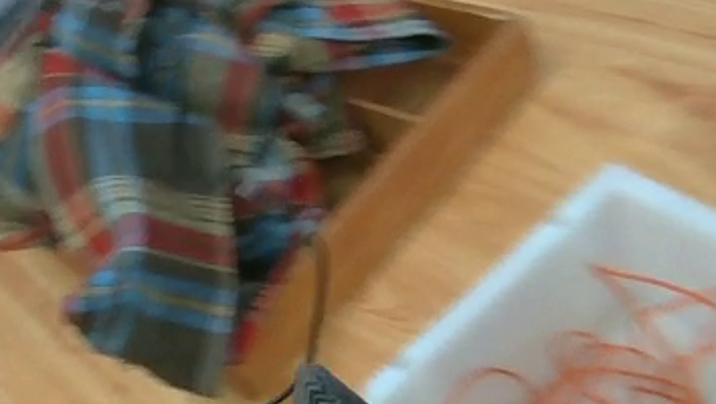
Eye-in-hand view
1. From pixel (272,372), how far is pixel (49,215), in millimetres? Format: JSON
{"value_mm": 158}
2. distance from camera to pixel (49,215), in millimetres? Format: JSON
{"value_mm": 484}
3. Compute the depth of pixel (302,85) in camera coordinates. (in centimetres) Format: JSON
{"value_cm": 50.4}
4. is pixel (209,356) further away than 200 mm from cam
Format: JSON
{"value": true}
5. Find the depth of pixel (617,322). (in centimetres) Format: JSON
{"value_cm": 42.2}
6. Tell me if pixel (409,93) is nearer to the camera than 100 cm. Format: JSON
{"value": true}
